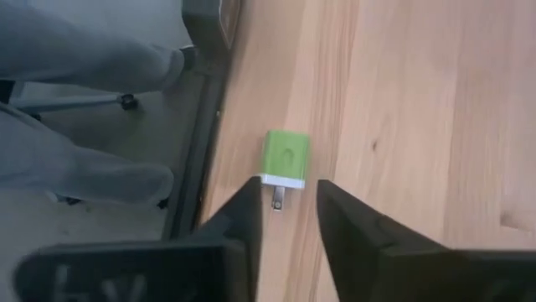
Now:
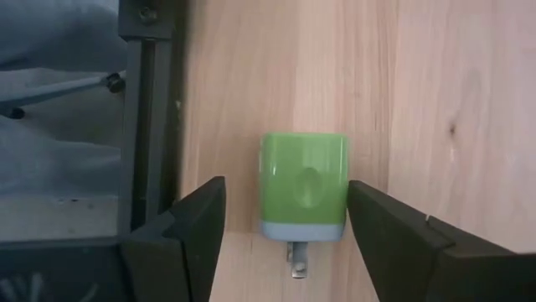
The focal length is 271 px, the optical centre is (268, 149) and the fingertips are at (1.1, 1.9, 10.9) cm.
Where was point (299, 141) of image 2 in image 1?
[285, 135]
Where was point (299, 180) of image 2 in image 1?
[282, 154]
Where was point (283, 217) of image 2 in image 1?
[272, 171]
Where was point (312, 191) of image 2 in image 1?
[289, 160]
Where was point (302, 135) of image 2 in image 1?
[288, 133]
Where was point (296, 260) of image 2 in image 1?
[276, 198]
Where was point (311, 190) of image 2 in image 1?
[288, 160]
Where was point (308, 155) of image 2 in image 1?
[289, 142]
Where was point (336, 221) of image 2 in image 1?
[301, 177]
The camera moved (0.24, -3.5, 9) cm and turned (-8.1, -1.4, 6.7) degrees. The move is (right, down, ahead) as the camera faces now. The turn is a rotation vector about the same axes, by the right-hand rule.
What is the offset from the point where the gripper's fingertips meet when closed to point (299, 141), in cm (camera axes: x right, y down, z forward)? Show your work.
In image 1: (285, 135)
Lens distortion: small
Without the rotation = (285, 135) rotated by (8.1, 1.4, -6.7) degrees = (288, 94)
Shift in y = 94 - 141 = -47 px
Pixels from centre = 94 - 149 = -55 px
Depth = (focal length * move down - pixels from centre * move ahead) / shift = (271 * (-3.5) - (-55) * 9) / (-47) = (-948.5 - (-495)) / (-47) = -453.5 / (-47) = 9.6 cm
Right of the camera = (x - centre x) * depth / focal length = (299 - 268) * 9.6 / 271 = 1.1 cm
Down from the camera = (y - centre y) * depth / focal length = (141 - 149) * 9.6 / 271 = -0.3 cm
From the fingertips = (right, down, depth) - fingertips = (1.1, -0.3, 9.6) - (1.1, 1.9, 10.9) = (0.0, -2.2, -1.3) cm
Would the fingertips close on that exact spot? no
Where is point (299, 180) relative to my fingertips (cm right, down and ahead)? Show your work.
In image 1: (282, 154)
Lens distortion: small
Without the rotation = (282, 154) rotated by (8.1, 1.4, -6.7) degrees = (287, 114)
Shift in y = 114 - 180 = -66 px
Pixels from centre = 114 - 149 = -35 px
Depth = (focal length * move down - pixels from centre * move ahead) / shift = (271 * (-3.5) - (-35) * 9) / (-66) = (-948.5 - (-315)) / (-66) = -633.5 / (-66) = 9.6 cm
Right of the camera = (x - centre x) * depth / focal length = (299 - 268) * 9.6 / 271 = 1.1 cm
Down from the camera = (y - centre y) * depth / focal length = (180 - 149) * 9.6 / 271 = 1.1 cm
From the fingertips = (right, down, depth) - fingertips = (1.1, 1.1, 9.6) - (1.1, 1.9, 10.9) = (0.0, -0.8, -1.3) cm
Would the fingertips close on that exact spot? maybe
